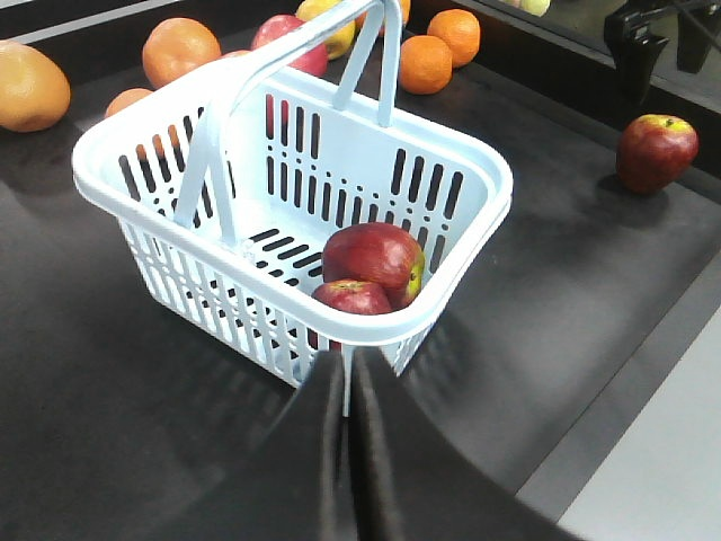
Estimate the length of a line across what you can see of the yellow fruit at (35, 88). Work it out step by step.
True size ≈ 8.7 cm
Endpoints: (35, 49), (35, 130)
Size in the image = 130 - 49 = 81 px
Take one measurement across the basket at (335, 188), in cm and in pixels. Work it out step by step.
True size ≈ 25.5 cm
Endpoints: (165, 305), (432, 123)
Size in the image = sqrt((432 - 165)^2 + (305 - 123)^2) = 323 px
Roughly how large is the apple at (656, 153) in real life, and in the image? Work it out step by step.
True size ≈ 7.3 cm
Endpoints: (628, 125), (679, 176)
Size in the image = sqrt((679 - 628)^2 + (176 - 125)^2) = 72 px
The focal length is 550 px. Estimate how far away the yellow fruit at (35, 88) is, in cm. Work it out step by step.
Distance from the camera = focal length * true size / size in the image = 550 * 8.7 / 81 = 59.1 cm
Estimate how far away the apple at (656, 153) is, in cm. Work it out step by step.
Distance from the camera = focal length * true size / size in the image = 550 * 7.3 / 72 = 55.8 cm
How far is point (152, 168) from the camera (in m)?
0.441
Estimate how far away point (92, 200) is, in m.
0.365
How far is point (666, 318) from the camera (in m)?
0.411
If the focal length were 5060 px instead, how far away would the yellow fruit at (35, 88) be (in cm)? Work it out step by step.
Distance from the camera = focal length * true size / size in the image = 5060 * 8.7 / 81 = 543.5 cm
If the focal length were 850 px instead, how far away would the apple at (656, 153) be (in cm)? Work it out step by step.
Distance from the camera = focal length * true size / size in the image = 850 * 7.3 / 72 = 86.2 cm
